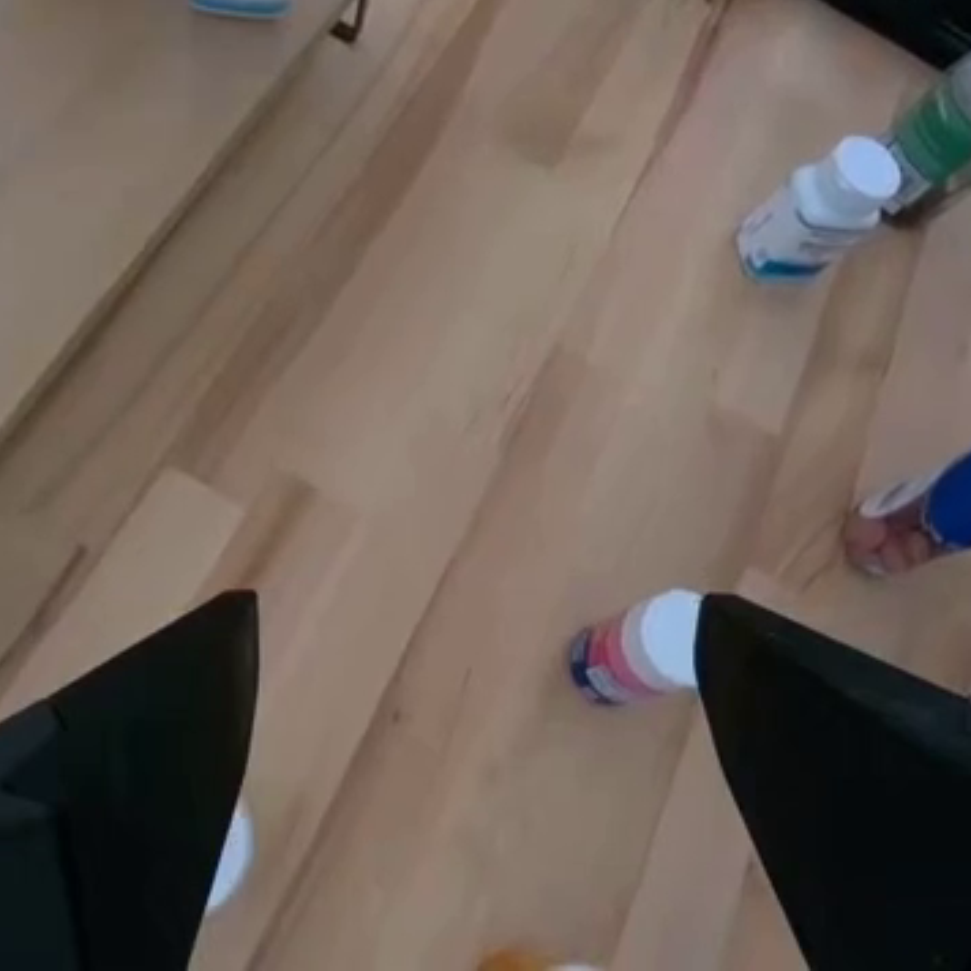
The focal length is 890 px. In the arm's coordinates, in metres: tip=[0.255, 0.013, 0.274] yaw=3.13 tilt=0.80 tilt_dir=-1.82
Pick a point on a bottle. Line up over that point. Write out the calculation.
Bottle: at (816, 216)
Where the gripper would land: (273, 808)
Gap right in the picture ≈ 0.263 m
Gap up in the picture ≈ 0.299 m
Picture right, in the arm's axes = (cos(yaw), sin(yaw)) = (cos(3.13), sin(3.13)) = (-1.000, 0.012)
Picture up, in the arm's axes = (-sin(yaw), cos(yaw)) = (-0.012, -1.000)
Move = gap right * picture right + gap up * picture up = 0.263 * (-1.000, 0.012) + 0.299 * (-0.012, -1.000) = (-0.267, -0.296) m
Target = tip + move = (0.255, 0.013) + (-0.267, -0.296) = (-0.012, -0.283) m
Length of the move = sqrt((-0.267)^2 + (-0.296)^2) = 0.399 m
Lined up to begin with (within 0.02 m)? 0.399 >= 0.02, so no
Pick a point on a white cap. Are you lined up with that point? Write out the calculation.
White cap: at (857, 178)
Where the gripper would land: (273, 808)
Gap right in the picture ≈ 0.270 m
Gap up in the picture ≈ 0.305 m
Picture right, in the arm's axes = (cos(yaw), sin(yaw)) = (cos(3.13), sin(3.13)) = (-1.000, 0.012)
Picture up, in the arm's axes = (-sin(yaw), cos(yaw)) = (-0.012, -1.000)
Move = gap right * picture right + gap up * picture up = 0.270 * (-1.000, 0.012) + 0.305 * (-0.012, -1.000) = (-0.274, -0.302) m
Target = tip + move = (0.255, 0.013) + (-0.274, -0.302) = (-0.019, -0.289) m
Length of the move = sqrt((-0.274)^2 + (-0.302)^2) = 0.408 m
Lined up (within 0.02 m)? 0.408 >= 0.02, so no
